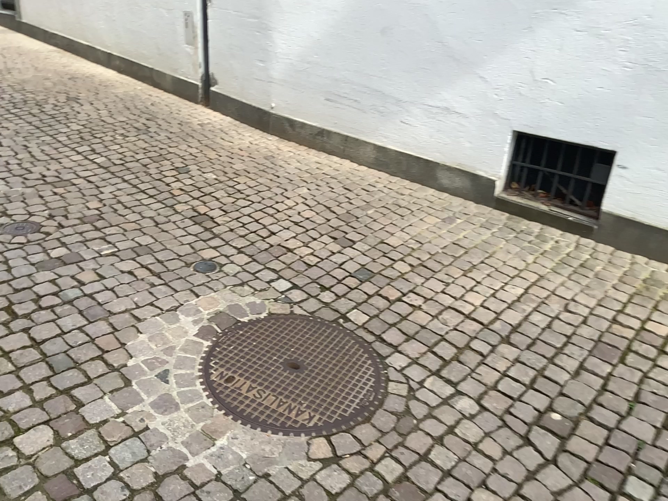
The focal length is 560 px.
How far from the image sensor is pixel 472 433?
1976 millimetres

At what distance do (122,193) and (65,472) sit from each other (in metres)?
2.18

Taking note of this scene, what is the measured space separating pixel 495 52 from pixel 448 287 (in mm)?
1519

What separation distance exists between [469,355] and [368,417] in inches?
23.7

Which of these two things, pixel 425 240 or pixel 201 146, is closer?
pixel 425 240

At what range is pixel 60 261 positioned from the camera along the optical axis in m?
2.68

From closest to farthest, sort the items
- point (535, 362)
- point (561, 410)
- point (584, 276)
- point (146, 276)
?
point (561, 410) < point (535, 362) < point (146, 276) < point (584, 276)

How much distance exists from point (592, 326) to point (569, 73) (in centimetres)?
145

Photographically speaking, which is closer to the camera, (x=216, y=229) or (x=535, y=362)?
(x=535, y=362)

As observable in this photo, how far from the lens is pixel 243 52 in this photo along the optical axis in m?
4.75

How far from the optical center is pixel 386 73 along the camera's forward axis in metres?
3.85

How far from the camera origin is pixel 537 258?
3.06m

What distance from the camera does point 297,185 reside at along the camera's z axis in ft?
12.4

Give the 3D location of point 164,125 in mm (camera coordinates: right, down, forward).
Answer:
(-1418, -1085, 4801)

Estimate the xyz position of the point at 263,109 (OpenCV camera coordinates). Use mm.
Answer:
(-553, -1204, 4738)

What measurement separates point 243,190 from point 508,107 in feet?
5.74

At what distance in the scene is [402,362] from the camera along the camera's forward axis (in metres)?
2.31

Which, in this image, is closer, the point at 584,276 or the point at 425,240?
the point at 584,276

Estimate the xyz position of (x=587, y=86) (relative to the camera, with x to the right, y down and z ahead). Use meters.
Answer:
(1.42, -0.90, 3.05)

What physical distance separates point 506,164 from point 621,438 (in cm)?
193

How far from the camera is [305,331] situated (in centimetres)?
242

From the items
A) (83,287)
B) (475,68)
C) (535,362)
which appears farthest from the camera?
(475,68)

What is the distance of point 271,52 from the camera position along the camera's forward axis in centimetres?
451
